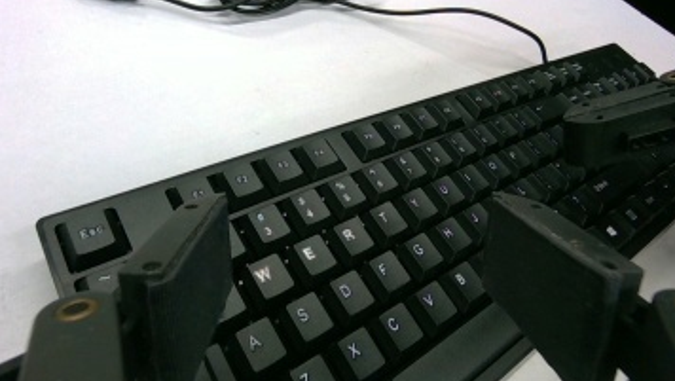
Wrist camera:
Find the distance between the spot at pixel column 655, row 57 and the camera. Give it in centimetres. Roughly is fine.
41
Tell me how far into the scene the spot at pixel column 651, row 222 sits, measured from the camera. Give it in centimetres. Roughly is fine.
23
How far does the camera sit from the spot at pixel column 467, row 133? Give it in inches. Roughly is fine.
9
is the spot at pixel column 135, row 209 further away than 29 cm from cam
Nope
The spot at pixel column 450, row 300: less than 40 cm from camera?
Yep
